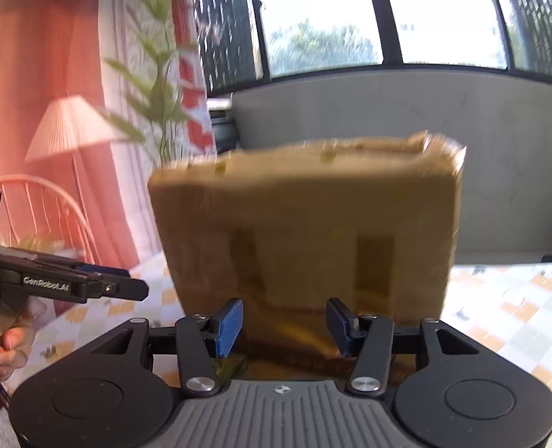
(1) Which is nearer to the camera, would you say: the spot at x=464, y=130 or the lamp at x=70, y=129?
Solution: It's the lamp at x=70, y=129.
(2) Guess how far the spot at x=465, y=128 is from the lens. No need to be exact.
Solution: That's 111 centimetres.
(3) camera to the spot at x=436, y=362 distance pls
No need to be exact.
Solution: The camera is 6 centimetres from the spot at x=436, y=362.
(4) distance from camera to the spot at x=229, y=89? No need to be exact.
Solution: That's 160 centimetres.
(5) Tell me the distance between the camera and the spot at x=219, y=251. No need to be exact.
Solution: Approximately 25 centimetres.
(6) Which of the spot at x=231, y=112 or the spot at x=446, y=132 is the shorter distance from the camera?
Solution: It looks like the spot at x=446, y=132 is nearer.
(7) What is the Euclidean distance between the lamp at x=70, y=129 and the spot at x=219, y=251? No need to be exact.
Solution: About 50 centimetres, straight-line.
